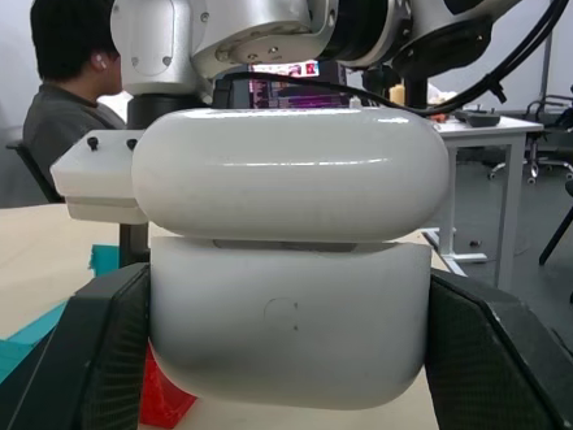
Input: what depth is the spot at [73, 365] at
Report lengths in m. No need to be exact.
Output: 0.06 meters
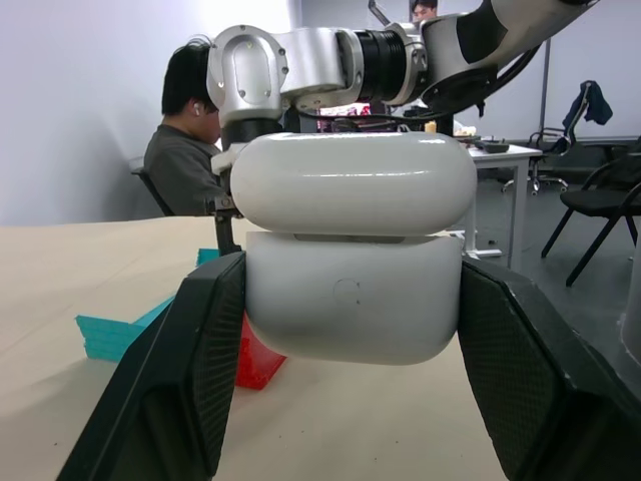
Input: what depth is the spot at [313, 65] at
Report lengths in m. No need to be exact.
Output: 0.30 meters
